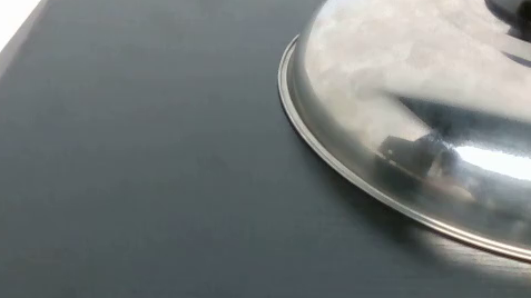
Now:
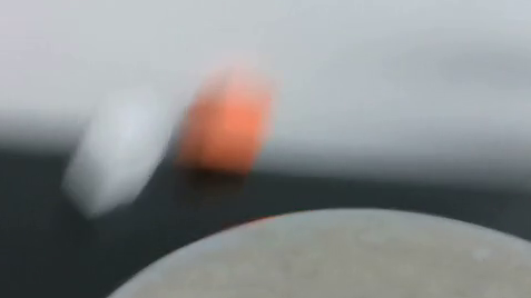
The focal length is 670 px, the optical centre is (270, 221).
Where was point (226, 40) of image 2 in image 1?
out of view
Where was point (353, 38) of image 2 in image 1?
out of view
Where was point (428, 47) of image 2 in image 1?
out of view
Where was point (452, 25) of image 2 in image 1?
out of view
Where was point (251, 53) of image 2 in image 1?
out of view
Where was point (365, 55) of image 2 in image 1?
out of view
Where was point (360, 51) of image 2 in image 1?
out of view
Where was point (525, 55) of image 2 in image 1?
out of view
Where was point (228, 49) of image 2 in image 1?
out of view
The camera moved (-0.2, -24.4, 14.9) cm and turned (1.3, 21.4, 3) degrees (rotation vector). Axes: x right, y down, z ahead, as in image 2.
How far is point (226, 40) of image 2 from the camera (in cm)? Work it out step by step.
Match in image 1: out of view, so can't triangulate
Depth by eye ≈ 49.4 cm
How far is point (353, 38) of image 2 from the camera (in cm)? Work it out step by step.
Match in image 1: out of view, so can't triangulate
Depth by eye ≈ 49.3 cm
